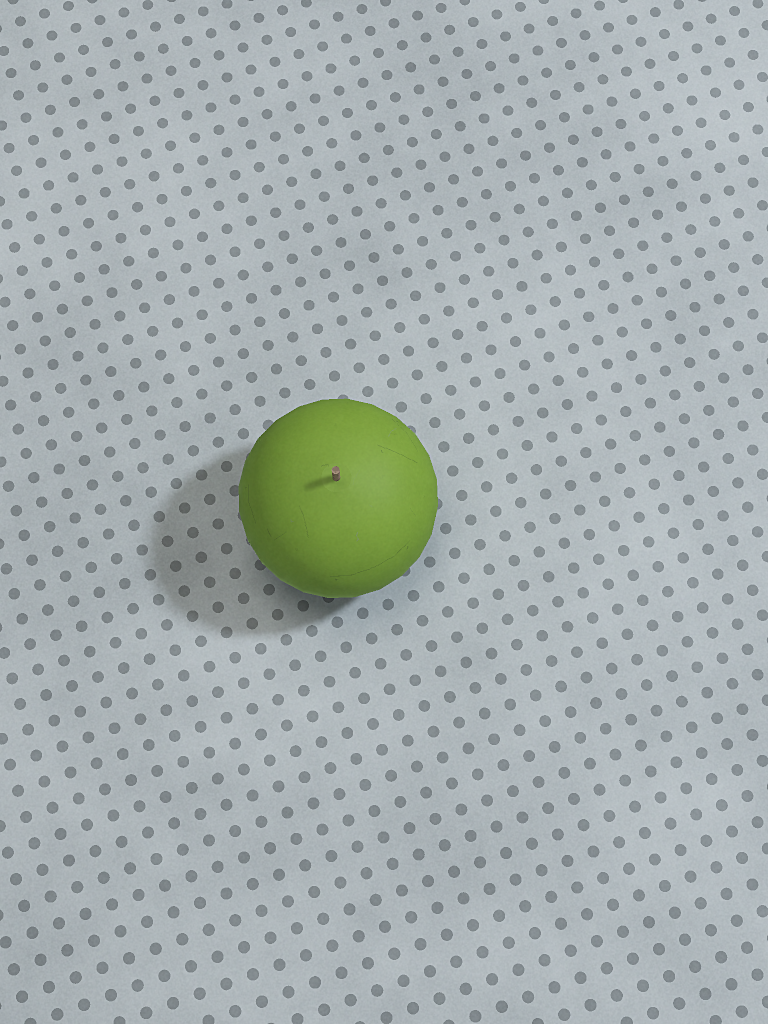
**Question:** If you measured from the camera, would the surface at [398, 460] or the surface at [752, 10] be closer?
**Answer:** surface at [398, 460]

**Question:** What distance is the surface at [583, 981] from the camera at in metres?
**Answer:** 0.615

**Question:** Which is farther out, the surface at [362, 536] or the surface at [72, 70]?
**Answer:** surface at [72, 70]

